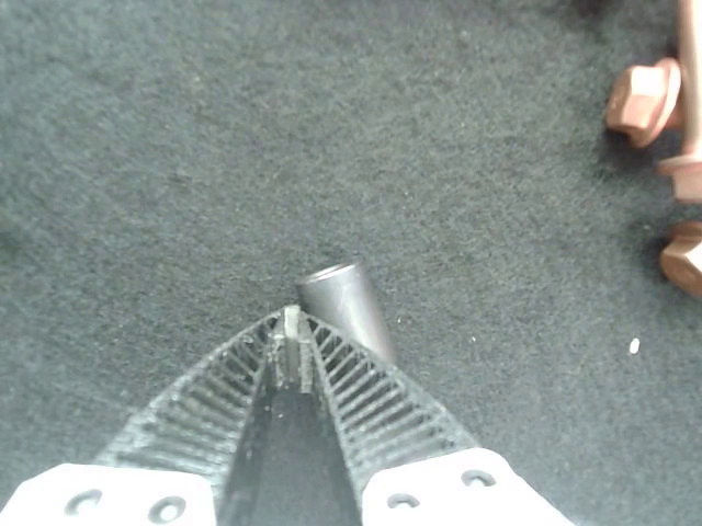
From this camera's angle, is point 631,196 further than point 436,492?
Yes

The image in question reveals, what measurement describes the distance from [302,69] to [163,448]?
9.4cm

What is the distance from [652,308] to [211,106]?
12.8 cm

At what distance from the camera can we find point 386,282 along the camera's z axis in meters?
0.132

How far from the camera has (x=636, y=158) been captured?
13.5cm

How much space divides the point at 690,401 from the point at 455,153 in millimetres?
93

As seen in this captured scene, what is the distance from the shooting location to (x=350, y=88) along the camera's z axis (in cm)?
13.0

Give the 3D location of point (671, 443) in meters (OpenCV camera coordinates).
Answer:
(0.090, 0.051, 0.135)

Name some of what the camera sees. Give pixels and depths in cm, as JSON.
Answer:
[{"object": "lone sleeve", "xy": [342, 306], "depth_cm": 11.9}]

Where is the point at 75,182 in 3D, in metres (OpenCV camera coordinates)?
(-0.067, -0.018, 0.127)

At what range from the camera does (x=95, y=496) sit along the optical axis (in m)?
0.072

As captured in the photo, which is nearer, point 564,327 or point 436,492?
point 436,492

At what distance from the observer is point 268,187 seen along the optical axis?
0.422ft

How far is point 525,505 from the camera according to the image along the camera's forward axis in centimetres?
7.3

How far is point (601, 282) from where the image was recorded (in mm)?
135

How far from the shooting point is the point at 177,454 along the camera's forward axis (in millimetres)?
83
